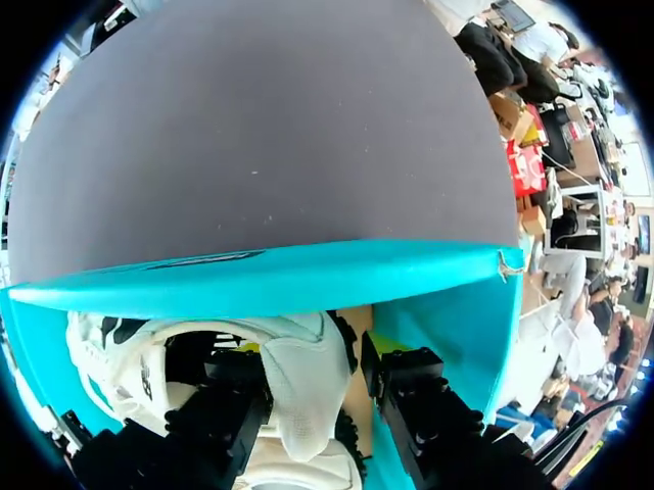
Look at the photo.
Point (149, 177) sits 153 mm from the camera.
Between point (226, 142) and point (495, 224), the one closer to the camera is point (226, 142).
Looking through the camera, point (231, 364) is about 72 mm away.
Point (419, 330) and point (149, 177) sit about 258 mm from each other.
